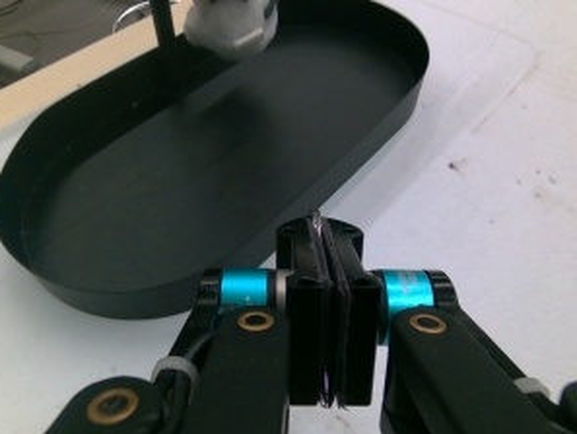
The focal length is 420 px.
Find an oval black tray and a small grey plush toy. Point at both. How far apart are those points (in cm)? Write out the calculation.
Oval black tray: at (195, 150), depth ≈ 26.5 cm
Small grey plush toy: at (230, 24), depth ≈ 24.5 cm
Offset across the image ≈ 7.4 cm
Depth offset = 26.5 − 24.5 = 2.0 cm
Straight-line distance = √(offset across the image² + depth offset²) = √(7.4² + 2.0²) = 7.7 cm
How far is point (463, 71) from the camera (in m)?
0.313
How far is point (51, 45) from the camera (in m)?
1.491
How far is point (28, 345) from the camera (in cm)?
19.4
